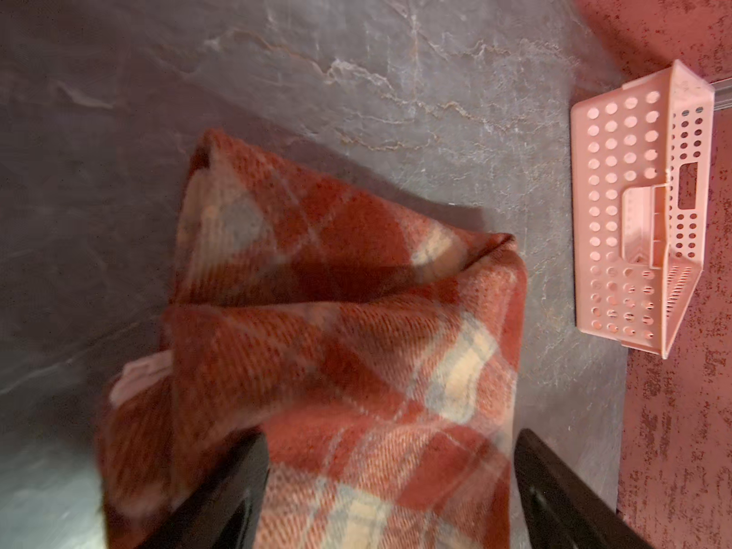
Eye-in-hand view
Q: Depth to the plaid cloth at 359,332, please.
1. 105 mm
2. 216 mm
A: 1. 105 mm
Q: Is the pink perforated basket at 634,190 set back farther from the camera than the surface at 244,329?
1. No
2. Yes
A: 2. Yes
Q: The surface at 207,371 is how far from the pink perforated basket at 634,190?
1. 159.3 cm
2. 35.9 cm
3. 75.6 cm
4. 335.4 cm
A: 2. 35.9 cm
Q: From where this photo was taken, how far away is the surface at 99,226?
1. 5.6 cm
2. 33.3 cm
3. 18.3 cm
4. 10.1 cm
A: 4. 10.1 cm
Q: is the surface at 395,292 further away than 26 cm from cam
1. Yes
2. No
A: 2. No
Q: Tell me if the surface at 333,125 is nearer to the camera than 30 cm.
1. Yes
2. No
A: 1. Yes
